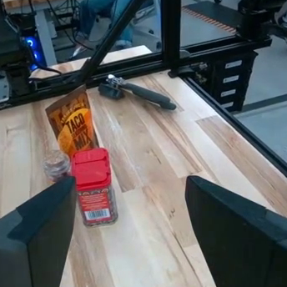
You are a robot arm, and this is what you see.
Would the gripper have to move left or right to meet the small jar at [57, 165]? Answer in a sentence.
=> The lateral correction needed for the small jar at [57, 165] is to the left.
The small jar at [57, 165] — how far ahead of the fingertips along the approach axis in cm? Answer in a sentence.
=> The forward distance from the fingertips along the gripper's pointing direction to the small jar at [57, 165] is 24.8 cm.
